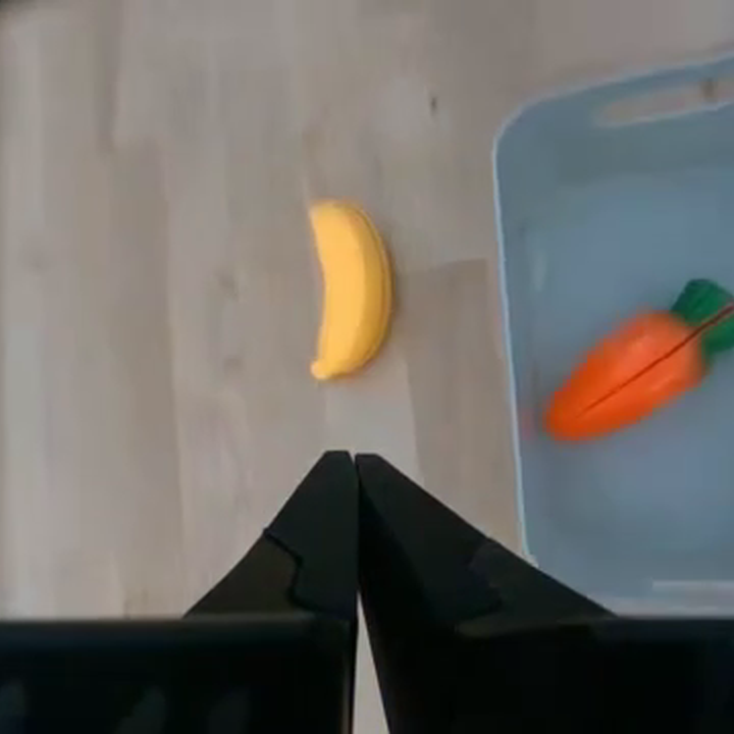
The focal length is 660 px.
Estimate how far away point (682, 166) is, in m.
0.300
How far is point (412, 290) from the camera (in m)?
0.345
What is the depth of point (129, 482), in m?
0.396
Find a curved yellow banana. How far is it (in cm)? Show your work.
Pixel: (355, 274)
Edges: (350, 204), (350, 372)
Span in pixels = 372 - 204 = 168 px
Actual span ≈ 8.5 cm
Depth = focal length · actual span / span in pixels = 660 · 8.5 / 168 = 33.4 cm
